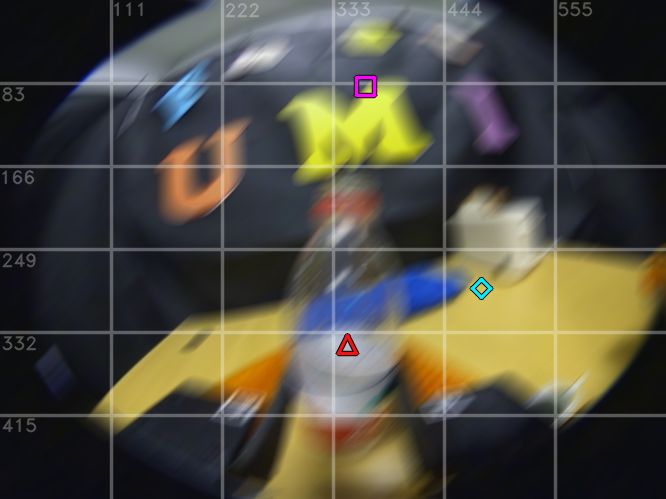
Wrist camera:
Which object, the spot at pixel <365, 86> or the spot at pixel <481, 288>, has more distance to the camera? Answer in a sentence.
Measured from the camera, the farther of the spot at pixel <365, 86> and the spot at pixel <481, 288> is the spot at pixel <365, 86>.
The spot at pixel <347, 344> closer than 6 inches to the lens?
yes
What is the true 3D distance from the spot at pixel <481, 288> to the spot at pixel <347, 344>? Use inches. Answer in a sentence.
As the crow flies, the spot at pixel <481, 288> to the spot at pixel <347, 344> is 15.1 inches.
